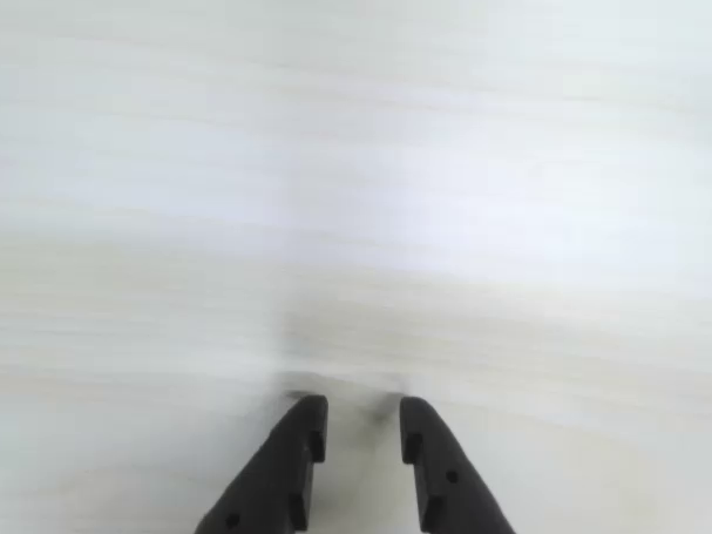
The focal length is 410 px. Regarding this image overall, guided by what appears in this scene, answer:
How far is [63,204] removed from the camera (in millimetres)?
114

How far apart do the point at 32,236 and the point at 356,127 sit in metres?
0.100

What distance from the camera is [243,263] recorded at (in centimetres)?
11.8

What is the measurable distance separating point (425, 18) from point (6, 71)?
12.3 centimetres

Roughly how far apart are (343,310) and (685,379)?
0.347 ft

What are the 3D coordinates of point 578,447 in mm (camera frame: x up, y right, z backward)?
(-55, 67, -126)

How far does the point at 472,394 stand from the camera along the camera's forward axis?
123 mm

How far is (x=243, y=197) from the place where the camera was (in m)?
0.119

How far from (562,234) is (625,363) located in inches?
1.70

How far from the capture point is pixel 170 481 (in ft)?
0.375

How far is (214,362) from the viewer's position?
0.383 feet

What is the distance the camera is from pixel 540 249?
0.126 metres

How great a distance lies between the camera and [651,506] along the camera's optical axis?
4.98 inches

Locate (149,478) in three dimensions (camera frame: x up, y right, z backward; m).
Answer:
(-0.063, -0.061, -0.114)

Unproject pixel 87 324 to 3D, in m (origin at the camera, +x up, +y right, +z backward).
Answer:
(-0.017, -0.079, -0.114)

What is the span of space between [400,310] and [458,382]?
28 millimetres

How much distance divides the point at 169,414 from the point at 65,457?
0.034 meters

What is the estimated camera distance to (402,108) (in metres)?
0.123
